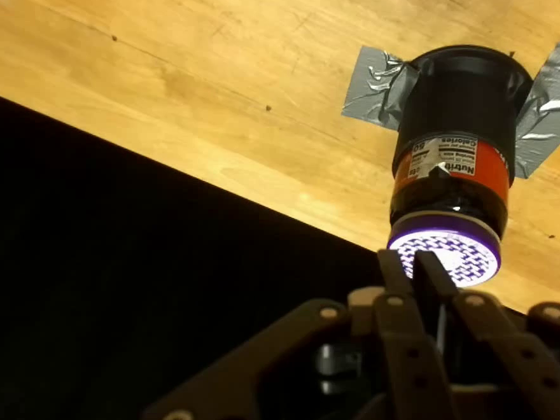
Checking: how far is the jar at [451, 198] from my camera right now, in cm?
25.0 cm.
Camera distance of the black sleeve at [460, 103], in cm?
28.4 cm.
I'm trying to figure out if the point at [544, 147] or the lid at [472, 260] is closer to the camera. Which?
The lid at [472, 260].
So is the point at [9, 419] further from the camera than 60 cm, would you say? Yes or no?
No.
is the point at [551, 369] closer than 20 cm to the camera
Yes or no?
Yes.
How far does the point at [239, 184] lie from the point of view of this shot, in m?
0.500 m.
